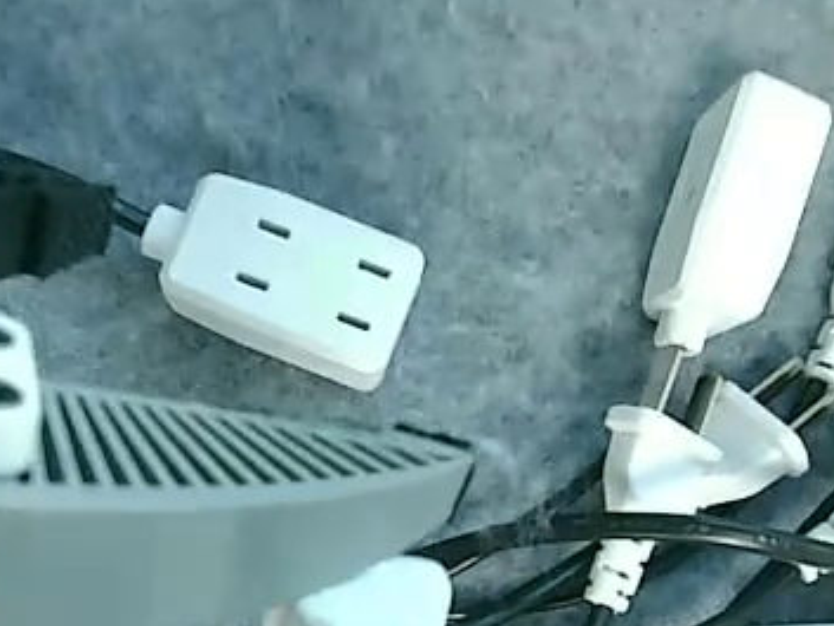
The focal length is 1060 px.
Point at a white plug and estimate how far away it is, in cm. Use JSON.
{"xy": [272, 272], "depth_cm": 21.3}
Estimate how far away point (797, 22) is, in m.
0.25
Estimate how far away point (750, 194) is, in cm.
21.2
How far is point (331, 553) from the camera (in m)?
0.13
